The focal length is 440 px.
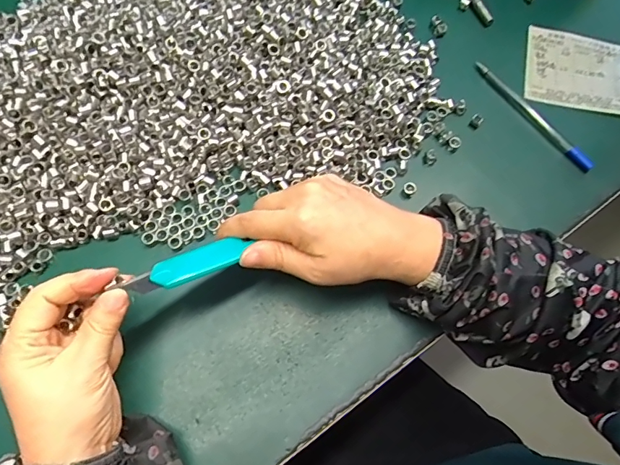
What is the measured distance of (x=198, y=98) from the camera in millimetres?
371

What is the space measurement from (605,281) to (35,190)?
0.42 metres

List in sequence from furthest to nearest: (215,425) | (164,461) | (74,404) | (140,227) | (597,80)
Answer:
(597,80)
(140,227)
(215,425)
(164,461)
(74,404)

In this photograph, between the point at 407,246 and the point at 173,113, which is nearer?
the point at 407,246

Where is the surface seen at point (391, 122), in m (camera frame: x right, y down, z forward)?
(0.071, -0.096, 0.383)

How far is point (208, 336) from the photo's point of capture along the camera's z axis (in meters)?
0.33

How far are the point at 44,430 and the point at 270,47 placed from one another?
0.34 metres

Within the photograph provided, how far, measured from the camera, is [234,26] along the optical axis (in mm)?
407

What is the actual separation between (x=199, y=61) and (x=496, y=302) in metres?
0.31

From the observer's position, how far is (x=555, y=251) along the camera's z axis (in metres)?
0.30

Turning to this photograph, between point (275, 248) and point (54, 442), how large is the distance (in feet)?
0.53

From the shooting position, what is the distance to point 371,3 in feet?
1.45

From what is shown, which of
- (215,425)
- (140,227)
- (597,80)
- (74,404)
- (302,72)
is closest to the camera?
(74,404)

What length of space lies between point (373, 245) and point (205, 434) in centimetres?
17.5

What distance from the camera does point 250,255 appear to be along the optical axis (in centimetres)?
28.2

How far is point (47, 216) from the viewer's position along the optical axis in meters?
0.34

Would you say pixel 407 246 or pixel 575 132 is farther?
pixel 575 132

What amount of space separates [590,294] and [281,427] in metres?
0.23

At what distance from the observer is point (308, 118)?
0.37 m

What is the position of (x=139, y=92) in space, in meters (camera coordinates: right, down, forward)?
(-0.143, -0.118, 0.369)

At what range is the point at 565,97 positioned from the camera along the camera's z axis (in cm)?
42.5

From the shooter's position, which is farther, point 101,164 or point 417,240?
point 101,164

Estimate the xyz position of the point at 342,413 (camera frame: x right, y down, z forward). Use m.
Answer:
(0.023, 0.129, 0.312)
